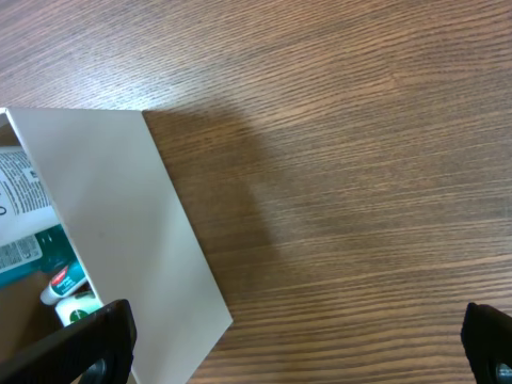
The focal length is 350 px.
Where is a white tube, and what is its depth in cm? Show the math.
Position in the image: (13, 213)
Endpoints: (9, 147), (13, 240)
Size in pixels = √((13 − 9)² + (240 − 147)²) = 93 px
Physical size ≈ 5.3 cm
Depth = focal length × physical size ÷ size in pixels = 350 × 5.3 ÷ 93 = 19.9 cm
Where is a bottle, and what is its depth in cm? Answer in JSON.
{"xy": [41, 252], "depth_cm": 26.2}
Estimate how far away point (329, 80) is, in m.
0.233
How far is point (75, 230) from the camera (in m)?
0.180
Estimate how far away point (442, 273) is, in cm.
24.1
